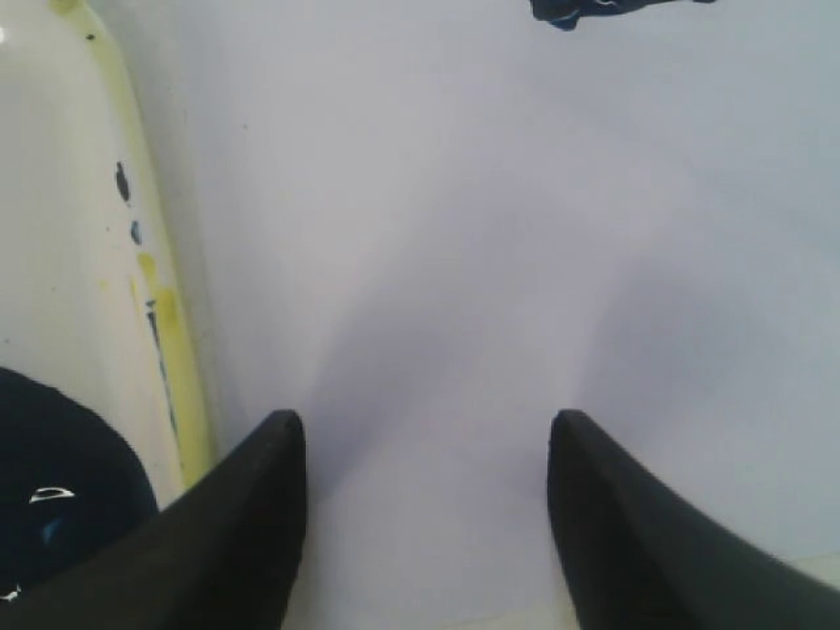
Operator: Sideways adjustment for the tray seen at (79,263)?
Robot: Roughly 7.2 centimetres left.
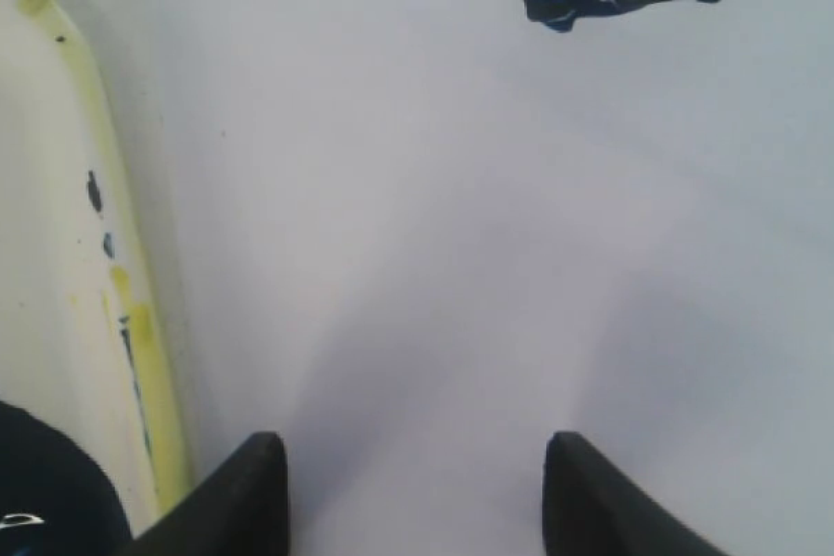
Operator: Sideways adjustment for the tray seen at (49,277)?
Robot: Roughly 7.2 centimetres left.
